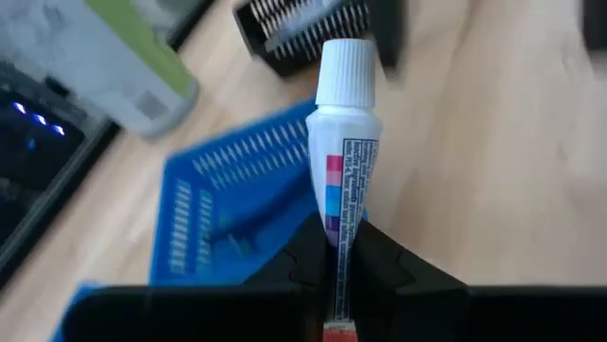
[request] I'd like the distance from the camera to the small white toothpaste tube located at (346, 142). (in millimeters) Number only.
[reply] 83
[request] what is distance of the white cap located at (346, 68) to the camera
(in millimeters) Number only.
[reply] 84
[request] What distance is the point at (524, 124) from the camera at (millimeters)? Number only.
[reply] 222
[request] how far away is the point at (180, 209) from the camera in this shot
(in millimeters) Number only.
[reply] 249
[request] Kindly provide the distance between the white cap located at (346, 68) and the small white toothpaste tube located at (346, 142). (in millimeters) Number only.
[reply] 20
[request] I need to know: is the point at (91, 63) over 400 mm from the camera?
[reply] no
